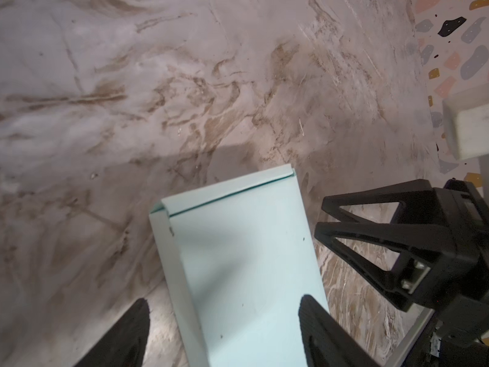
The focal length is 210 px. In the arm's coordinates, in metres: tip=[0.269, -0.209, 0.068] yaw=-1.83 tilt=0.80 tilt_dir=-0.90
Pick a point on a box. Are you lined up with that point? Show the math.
Box: at (238, 254)
Where the gripper would land, going straight down: (205, 301)
Error right in the picture ≈ 0.021 m
Error up in the picture ≈ 0.021 m
Picture right, in the arm's axes = (cos(yaw), sin(yaw)) = (cos(-1.83), sin(-1.83)) = (-0.256, -0.967)
Picture up, in the arm's axes = (-sin(yaw), cos(yaw)) = (0.967, -0.256)
Move = error right × picture right + error up × picture up = 0.021 × (-0.256, -0.967) + 0.021 × (0.967, -0.256) = (0.015, -0.026) m
Goal = tip + move = (0.269, -0.209) + (0.015, -0.026) = (0.284, -0.235) m
Length of the move = √(0.015² + (-0.026)²) = 0.030 m
Lined up (within 0.02 m)? 0.030 ≥ 0.02, so no
